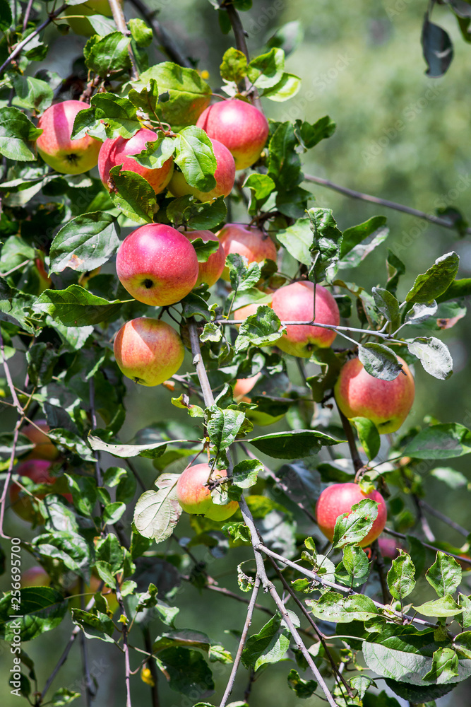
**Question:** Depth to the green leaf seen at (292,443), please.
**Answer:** 67 centimeters

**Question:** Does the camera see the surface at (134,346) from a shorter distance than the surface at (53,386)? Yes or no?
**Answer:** yes

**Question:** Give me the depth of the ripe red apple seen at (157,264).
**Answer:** 66 centimeters

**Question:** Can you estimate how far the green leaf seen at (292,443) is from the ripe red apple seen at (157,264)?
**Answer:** 19 centimeters

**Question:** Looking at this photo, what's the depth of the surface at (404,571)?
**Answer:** 63 centimeters

